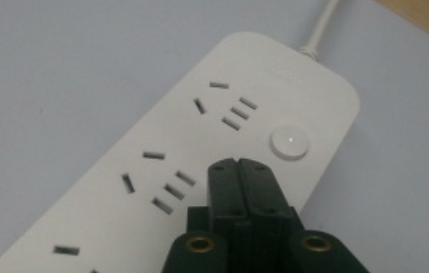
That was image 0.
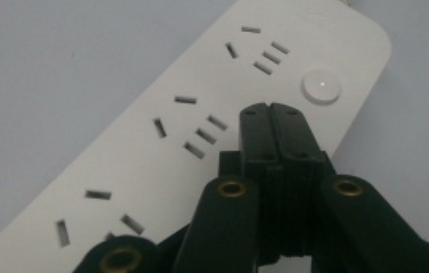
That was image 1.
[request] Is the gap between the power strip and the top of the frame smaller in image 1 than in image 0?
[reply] Yes.
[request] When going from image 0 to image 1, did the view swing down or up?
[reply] Down.
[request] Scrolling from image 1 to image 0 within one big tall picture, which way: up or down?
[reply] Up.
